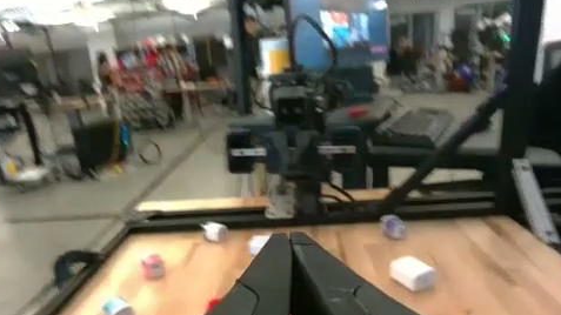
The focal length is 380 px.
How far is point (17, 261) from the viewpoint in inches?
90.56

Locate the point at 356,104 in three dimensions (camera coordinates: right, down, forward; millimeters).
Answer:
(233, -163, 1206)

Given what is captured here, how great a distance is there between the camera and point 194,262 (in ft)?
2.059

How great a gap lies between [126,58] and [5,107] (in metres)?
1.768

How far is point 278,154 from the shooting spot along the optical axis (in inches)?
19.96

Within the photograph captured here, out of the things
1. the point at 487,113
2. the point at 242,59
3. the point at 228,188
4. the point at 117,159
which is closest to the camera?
the point at 487,113

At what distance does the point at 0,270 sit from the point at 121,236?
2.131 meters

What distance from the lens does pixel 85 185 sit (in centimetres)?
371.3

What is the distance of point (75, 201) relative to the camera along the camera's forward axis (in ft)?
10.780

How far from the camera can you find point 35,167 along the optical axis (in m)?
3.857

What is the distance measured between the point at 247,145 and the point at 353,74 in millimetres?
812

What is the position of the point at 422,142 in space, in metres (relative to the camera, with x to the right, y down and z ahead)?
(0.350, -0.035, 0.971)

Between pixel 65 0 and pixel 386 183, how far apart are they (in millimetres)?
4865

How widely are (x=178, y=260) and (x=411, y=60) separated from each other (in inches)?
187.41

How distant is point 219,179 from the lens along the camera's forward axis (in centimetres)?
355.7

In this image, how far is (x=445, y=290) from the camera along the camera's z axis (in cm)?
51.4

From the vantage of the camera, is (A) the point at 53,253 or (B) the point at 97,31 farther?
(B) the point at 97,31

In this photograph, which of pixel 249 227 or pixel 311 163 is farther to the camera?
pixel 249 227

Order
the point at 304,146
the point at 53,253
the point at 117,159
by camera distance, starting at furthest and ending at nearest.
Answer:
the point at 117,159 > the point at 53,253 > the point at 304,146

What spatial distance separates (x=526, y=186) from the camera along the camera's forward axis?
680 mm

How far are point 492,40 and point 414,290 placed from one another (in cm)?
518.6

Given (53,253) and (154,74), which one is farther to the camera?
(154,74)

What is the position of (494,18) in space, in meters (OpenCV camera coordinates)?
(2.561, -1.667, 4.837)
